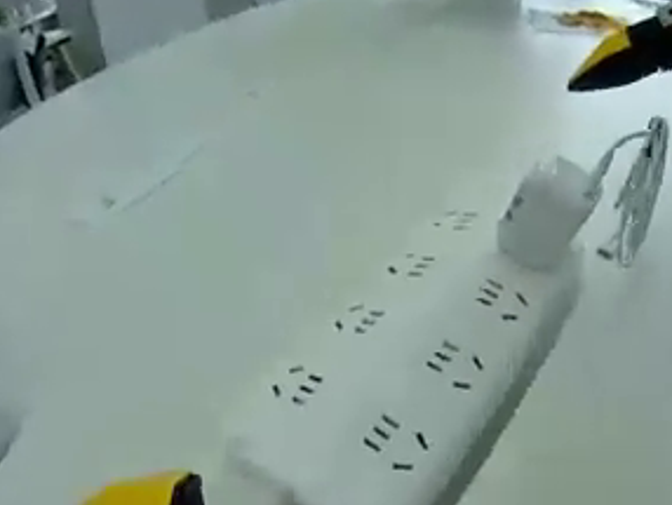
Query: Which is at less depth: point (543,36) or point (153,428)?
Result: Point (153,428)
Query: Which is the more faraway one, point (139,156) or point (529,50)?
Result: Point (529,50)
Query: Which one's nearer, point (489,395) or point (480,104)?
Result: Point (489,395)
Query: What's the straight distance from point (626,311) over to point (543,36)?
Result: 56.7 cm
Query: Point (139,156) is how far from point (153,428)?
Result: 34.0 cm
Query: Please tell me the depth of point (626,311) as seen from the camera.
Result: 23.2 cm
